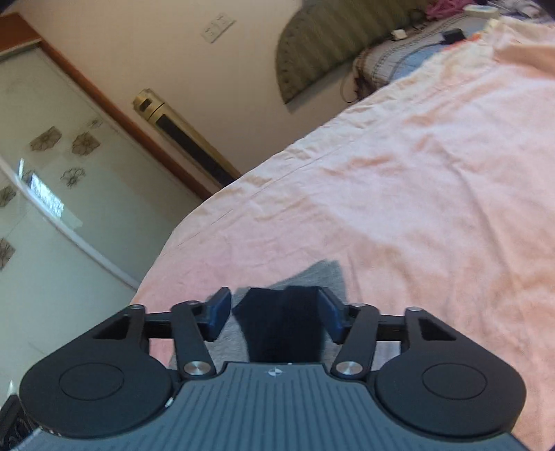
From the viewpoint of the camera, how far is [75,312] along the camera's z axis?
676 millimetres

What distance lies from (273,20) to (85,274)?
51.60 inches

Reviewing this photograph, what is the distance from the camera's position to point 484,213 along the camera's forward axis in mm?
145

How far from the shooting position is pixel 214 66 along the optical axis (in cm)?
102.8

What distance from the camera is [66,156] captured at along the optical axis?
2.879 ft

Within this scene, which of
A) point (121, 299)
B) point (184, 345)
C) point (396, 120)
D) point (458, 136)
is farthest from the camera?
point (121, 299)

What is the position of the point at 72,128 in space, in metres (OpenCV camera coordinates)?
(-1.034, -0.531, 0.940)

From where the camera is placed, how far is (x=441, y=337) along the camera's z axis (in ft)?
0.22

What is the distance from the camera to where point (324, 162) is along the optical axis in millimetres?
382

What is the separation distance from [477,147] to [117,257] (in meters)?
1.14

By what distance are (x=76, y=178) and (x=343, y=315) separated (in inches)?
49.10

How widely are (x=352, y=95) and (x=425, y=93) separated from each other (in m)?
0.81

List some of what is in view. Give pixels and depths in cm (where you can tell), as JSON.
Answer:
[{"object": "wood-framed glass door", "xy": [45, 180]}, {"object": "navy fabric", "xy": [281, 326]}, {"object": "grey knit", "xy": [326, 273], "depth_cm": 23.6}]

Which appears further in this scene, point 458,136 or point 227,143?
point 227,143

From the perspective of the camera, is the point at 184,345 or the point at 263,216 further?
the point at 263,216

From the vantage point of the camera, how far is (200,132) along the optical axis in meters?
1.26

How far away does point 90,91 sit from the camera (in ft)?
3.47

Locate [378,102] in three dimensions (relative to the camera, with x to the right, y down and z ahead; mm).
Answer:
(188, -233, 393)
